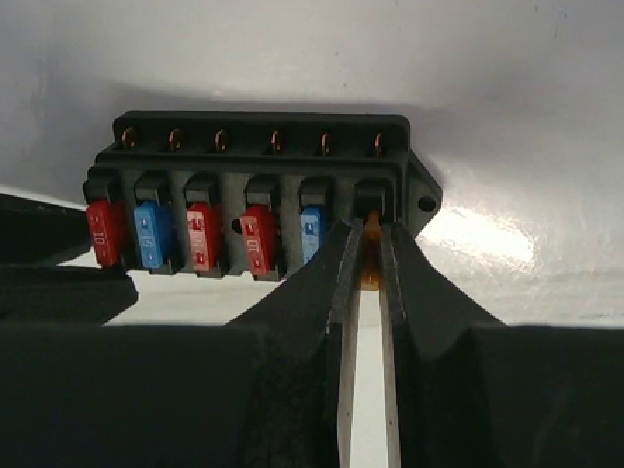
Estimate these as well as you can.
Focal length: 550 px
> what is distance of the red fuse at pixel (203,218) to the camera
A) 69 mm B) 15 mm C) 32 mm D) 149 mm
D
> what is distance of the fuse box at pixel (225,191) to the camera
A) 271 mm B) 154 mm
B
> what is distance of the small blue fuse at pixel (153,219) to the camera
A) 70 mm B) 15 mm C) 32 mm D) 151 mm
D
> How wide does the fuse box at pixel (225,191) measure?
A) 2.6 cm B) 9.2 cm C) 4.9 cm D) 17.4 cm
C
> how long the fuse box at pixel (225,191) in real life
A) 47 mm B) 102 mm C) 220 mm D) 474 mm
B
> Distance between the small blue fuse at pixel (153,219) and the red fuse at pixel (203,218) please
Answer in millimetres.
14 mm
